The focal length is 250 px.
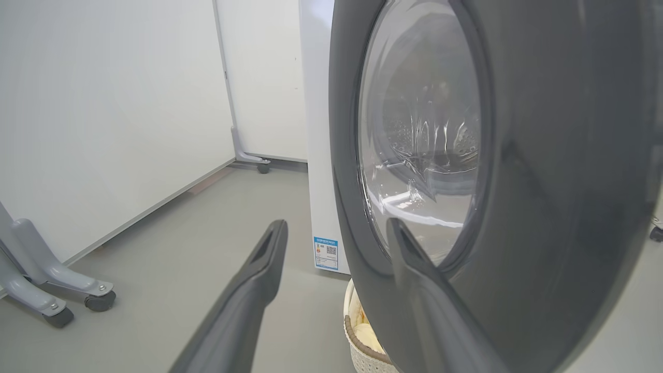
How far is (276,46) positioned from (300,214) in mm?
739

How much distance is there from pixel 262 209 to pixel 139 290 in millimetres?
500

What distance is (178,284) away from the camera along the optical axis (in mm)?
723

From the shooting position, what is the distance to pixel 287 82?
1.163 metres

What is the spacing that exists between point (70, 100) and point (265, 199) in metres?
0.700

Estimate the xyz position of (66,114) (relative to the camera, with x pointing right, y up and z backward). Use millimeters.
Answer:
(-727, 239, -666)

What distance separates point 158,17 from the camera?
2.805 feet

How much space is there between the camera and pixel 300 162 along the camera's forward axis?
1.386 meters

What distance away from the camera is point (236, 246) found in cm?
86.9

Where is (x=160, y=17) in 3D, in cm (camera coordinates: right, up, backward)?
(-59.8, 65.0, -86.5)

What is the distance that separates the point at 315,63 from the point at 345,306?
447 mm

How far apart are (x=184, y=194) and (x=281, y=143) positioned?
533mm

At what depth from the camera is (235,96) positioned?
50.09 inches

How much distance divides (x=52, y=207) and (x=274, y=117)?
2.926 feet

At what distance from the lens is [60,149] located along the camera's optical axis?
0.668m

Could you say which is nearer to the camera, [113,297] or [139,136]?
[113,297]

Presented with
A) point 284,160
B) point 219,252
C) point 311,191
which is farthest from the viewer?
point 284,160

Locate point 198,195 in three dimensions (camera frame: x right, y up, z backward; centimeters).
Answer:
(-61.5, 2.3, -118.3)

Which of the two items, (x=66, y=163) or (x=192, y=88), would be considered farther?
(x=192, y=88)

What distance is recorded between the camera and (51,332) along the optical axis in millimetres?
581

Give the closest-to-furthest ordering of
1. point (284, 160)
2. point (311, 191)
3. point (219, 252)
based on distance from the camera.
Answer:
point (311, 191), point (219, 252), point (284, 160)

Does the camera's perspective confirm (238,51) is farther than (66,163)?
Yes

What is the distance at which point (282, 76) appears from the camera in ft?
3.793
